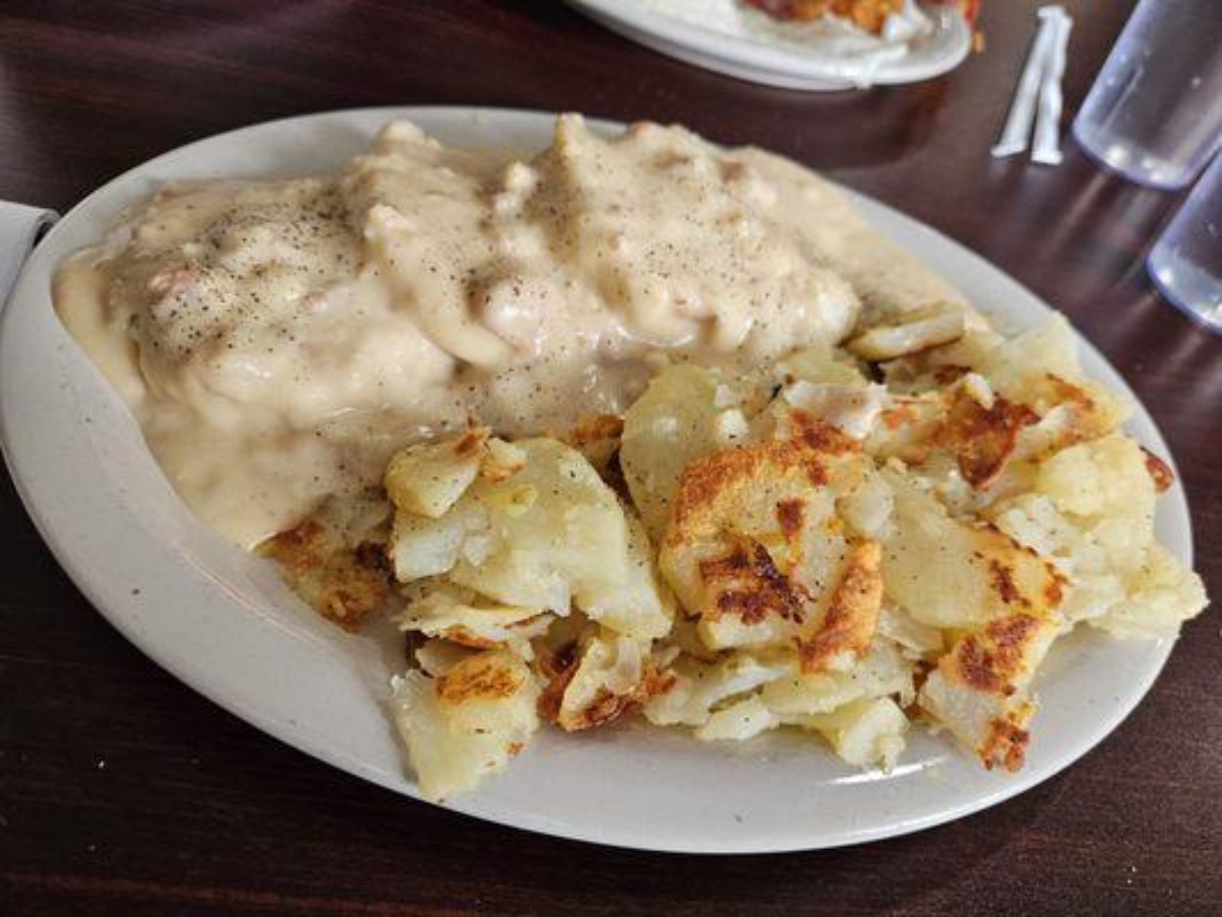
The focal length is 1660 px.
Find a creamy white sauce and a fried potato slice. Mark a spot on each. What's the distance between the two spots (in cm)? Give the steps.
Creamy white sauce: pixel (455, 303), depth ≈ 37.3 cm
Fried potato slice: pixel (776, 551), depth ≈ 34.3 cm
Difference across the image ≈ 8.8 cm
Depth difference = 37.3 - 34.3 = 3.0 cm
Straight-line distance = √(difference across the image² + depth difference²) = √(8.8² + 3.0²) = 9.3 cm
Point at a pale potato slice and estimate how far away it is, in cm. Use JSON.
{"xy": [539, 544], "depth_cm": 33.1}
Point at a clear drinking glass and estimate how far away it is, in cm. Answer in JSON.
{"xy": [1193, 253], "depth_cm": 54.5}
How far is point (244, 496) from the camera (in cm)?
34.6
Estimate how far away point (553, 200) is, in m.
0.398
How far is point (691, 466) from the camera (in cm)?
34.8
